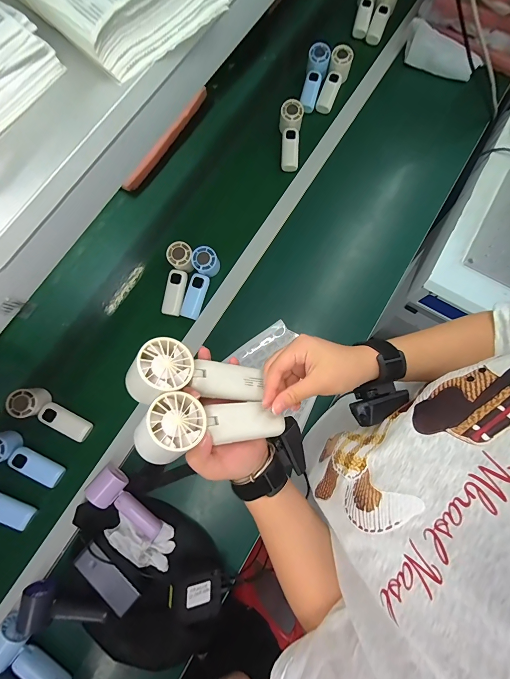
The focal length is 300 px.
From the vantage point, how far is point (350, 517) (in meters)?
0.279

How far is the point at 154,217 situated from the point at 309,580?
78.6cm

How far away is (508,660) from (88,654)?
2.193ft

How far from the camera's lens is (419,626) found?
0.194 m

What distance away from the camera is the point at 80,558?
52.1cm

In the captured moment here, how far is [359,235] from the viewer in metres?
0.726

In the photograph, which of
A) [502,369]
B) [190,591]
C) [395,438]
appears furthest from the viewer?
[190,591]

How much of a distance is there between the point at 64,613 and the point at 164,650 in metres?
0.195

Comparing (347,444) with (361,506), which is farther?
(347,444)

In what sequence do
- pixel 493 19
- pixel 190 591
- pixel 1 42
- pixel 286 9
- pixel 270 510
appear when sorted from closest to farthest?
pixel 1 42 → pixel 270 510 → pixel 190 591 → pixel 493 19 → pixel 286 9

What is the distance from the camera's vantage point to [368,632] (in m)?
0.229

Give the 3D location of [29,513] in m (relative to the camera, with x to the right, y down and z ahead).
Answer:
(-0.418, 0.322, 0.559)

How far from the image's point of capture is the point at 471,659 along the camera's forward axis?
0.172 metres

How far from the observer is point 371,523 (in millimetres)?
257

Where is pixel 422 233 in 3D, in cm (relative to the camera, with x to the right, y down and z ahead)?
(39.8, -25.2, 71.8)

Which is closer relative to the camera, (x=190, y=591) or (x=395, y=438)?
(x=395, y=438)

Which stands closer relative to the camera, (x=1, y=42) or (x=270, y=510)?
(x=1, y=42)

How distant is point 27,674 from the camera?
48.8 cm

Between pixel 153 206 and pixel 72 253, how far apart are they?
0.229 m

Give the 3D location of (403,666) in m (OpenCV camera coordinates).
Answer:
(0.095, 0.210, 0.193)

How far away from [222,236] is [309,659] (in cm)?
86.8

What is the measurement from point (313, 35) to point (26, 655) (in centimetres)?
158.4

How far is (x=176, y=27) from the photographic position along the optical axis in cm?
23.3
